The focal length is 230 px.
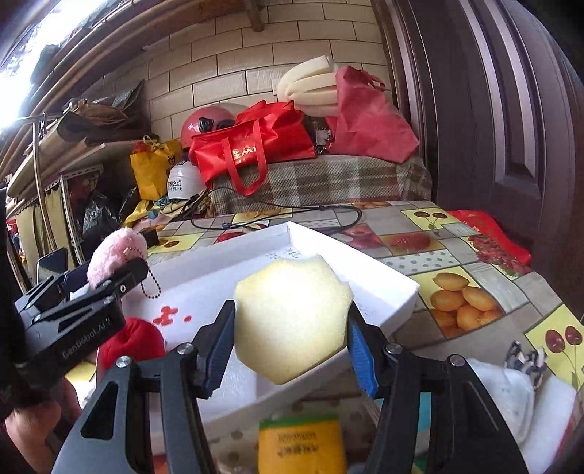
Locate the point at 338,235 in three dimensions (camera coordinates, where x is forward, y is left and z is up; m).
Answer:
(0.423, -0.094, 0.023)

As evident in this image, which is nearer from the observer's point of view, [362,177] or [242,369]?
[242,369]

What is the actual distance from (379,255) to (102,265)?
13.80 inches

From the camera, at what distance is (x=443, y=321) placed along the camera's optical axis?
0.194 metres

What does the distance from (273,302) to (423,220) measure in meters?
0.448

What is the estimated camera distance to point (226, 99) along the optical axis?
86.5 cm

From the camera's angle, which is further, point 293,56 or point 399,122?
point 293,56

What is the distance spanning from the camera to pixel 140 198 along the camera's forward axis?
2.730 feet

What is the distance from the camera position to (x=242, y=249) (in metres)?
0.357

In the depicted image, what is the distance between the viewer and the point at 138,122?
32.15 inches

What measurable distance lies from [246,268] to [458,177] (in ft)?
2.457

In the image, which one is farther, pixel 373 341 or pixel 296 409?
pixel 296 409

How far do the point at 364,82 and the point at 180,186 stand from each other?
0.781m

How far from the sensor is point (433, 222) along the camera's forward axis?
1.364 feet

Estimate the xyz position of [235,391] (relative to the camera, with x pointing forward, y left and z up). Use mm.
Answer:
(154, 44, -118)

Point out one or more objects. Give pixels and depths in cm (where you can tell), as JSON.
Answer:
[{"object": "pale yellow hexagonal sponge", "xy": [292, 321], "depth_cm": 11.0}, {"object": "patterned scrap", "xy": [526, 357]}, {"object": "red ring", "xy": [135, 343]}, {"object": "yellow-green packet", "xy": [303, 441]}, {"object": "pink ball", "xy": [117, 252], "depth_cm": 13.4}]

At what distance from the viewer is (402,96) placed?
65.6 cm

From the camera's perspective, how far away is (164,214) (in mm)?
793
